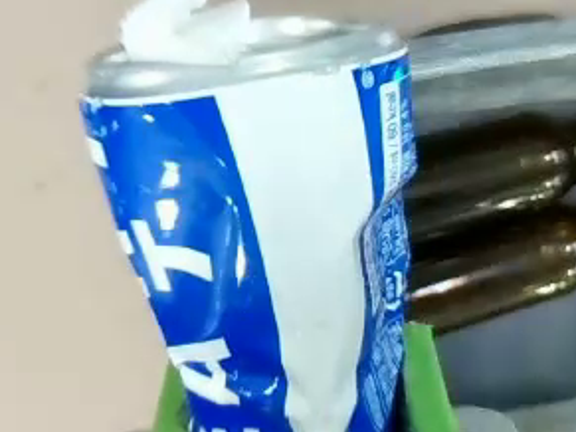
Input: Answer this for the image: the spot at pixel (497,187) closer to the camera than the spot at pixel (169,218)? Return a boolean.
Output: False
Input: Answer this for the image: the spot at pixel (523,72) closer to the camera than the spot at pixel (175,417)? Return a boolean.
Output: False
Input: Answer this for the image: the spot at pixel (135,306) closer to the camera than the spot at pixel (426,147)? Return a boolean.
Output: False
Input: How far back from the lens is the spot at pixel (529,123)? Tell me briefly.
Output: I'd estimate 0.361m.
